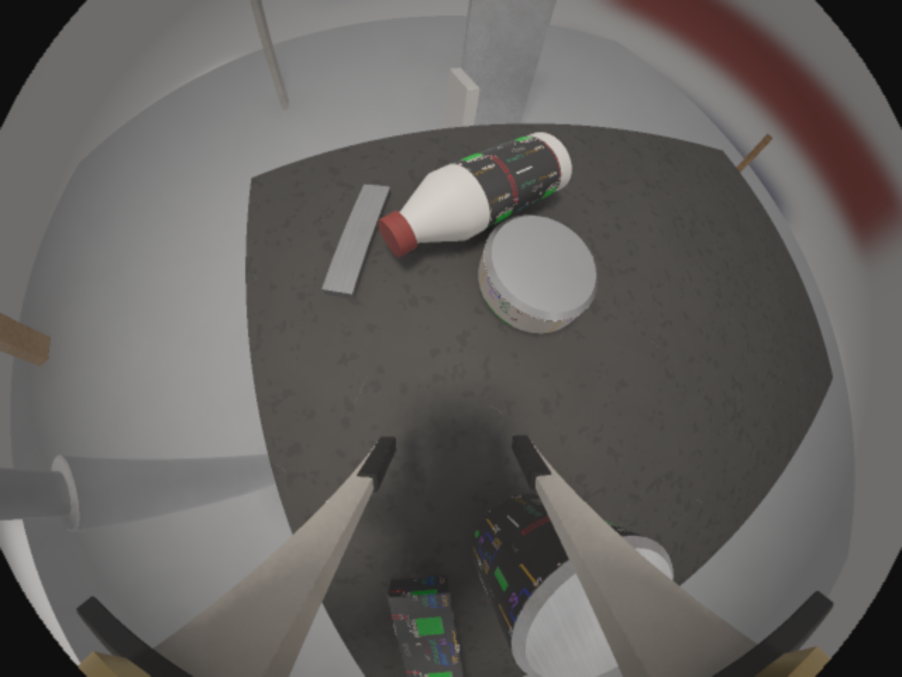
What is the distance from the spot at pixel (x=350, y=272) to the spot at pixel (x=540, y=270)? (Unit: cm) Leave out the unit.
13
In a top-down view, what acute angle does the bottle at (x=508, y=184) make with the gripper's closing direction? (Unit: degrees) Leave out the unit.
37
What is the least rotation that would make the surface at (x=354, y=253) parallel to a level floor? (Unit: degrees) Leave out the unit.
0
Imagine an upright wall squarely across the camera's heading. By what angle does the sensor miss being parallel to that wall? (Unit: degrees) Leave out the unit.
72
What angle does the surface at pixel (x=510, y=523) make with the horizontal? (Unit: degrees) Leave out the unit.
90
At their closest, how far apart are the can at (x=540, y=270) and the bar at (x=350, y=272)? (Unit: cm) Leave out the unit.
9
